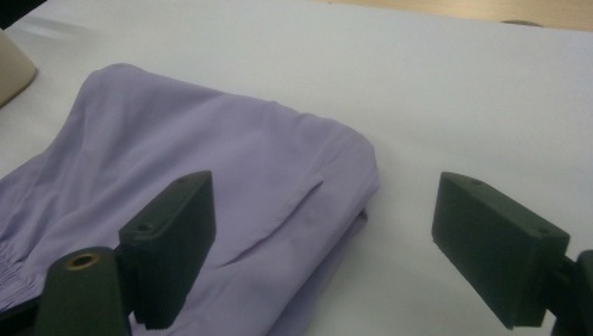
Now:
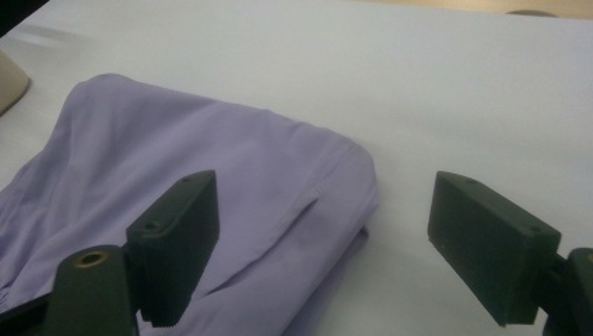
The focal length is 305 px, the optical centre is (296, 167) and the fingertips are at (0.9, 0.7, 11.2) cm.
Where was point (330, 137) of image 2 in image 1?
[334, 127]
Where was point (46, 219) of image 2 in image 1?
[59, 200]
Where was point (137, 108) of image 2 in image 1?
[149, 97]
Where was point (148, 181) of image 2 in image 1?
[159, 166]
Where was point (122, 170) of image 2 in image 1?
[134, 154]
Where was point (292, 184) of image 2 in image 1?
[296, 170]
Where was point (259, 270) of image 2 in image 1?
[266, 248]
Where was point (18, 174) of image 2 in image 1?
[32, 156]
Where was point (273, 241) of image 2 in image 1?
[281, 221]
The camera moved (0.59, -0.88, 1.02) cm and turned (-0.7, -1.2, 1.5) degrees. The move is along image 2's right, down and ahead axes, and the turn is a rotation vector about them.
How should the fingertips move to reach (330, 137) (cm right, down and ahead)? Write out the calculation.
Same point in image 1: (334, 127)
Lens distortion: small
With the camera's turn undone = (334, 127) rotated by (0.7, 1.2, -1.5) degrees = (339, 122)
Disparity in y = 122 − 137 = -15 px
Pixels from centre = 122 − 167 = -45 px
Depth = (focal length × move down − pixels from centre × move ahead) / disparity = (305 × (-0.88) − (-45) × 1.02) / (-15) = (-268.4 − (-45.9)) / (-15) = -222.5 / (-15) = 14.8 cm
Right of the camera = (x − centre x) × depth / focal length = (330 − 296) × 14.8 / 305 = 1.6 cm
Down from the camera = (y − centre y) × depth / focal length = (137 − 167) × 14.8 / 305 = -1.5 cm
From the fingertips = (right, down, depth) − fingertips = (1.6, -1.5, 14.8) − (0.9, 0.7, 11.2) = (0.7, -2.2, 3.6) cm
Between the fingers? no
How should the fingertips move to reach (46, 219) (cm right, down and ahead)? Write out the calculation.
Same point in image 1: (59, 200)
Lens distortion: small
With the camera's turn undone = (59, 200) rotated by (0.7, 1.2, -1.5) degrees = (70, 202)
Disparity in x = 70 − 46 = 24 px
Pixels from centre = 70 − 296 = -226 px
Depth = (focal length × move right − pixels from centre × move ahead) / disparity = (305 × 0.59 − (-226) × 1.02) / 24 = (179.95 − (-230.52)) / 24 = 410.47 / 24 = 17.1 cm
Right of the camera = (x − centre x) × depth / focal length = (46 − 296) × 17.1 / 305 = -14.0 cm
Down from the camera = (y − centre y) × depth / focal length = (219 − 167) × 17.1 / 305 = 2.9 cm
From the fingertips = (right, down, depth) − fingertips = (-14.0, 2.9, 17.1) − (0.9, 0.7, 11.2) = (-14.9, 2.2, 5.9) cm
Between the fingers? no
